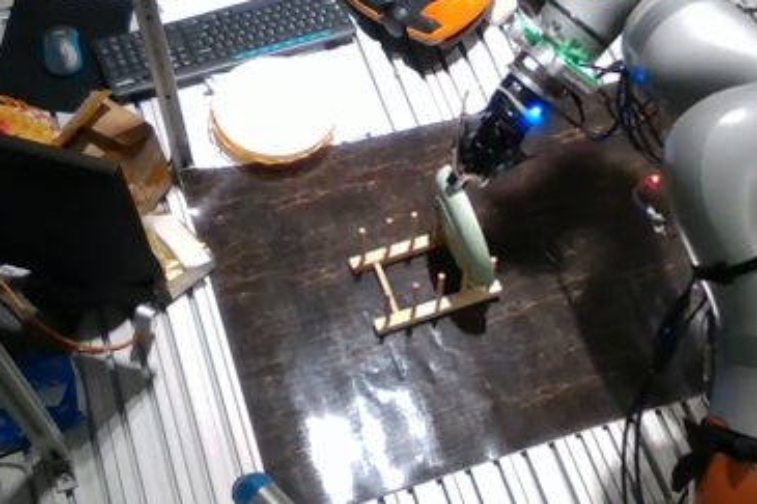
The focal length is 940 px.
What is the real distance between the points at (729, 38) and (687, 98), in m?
0.076
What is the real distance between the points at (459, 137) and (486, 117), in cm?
4.7
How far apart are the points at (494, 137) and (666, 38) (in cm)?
31.7
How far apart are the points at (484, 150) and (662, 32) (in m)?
0.332
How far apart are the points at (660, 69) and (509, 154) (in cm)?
34.3
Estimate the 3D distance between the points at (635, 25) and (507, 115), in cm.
24.3
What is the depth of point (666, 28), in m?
1.033
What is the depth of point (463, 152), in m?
1.290
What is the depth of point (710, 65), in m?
1.010
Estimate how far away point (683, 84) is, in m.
1.032
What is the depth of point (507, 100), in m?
1.263
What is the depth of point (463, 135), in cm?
127.6
